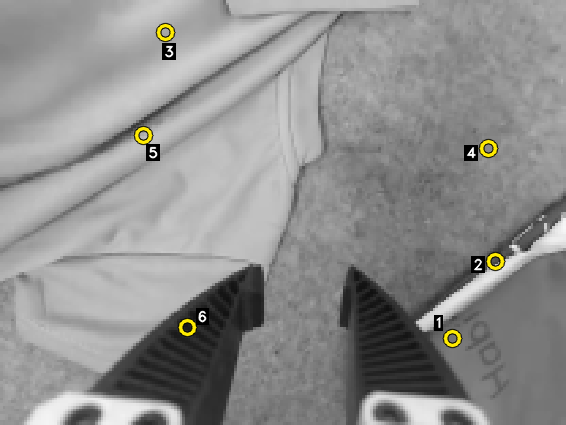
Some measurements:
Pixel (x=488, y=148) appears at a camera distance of ten inches.
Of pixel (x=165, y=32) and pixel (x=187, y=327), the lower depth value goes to pixel (x=187, y=327).
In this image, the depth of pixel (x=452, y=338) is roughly nine inches.
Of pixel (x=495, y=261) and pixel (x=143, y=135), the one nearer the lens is pixel (x=143, y=135).
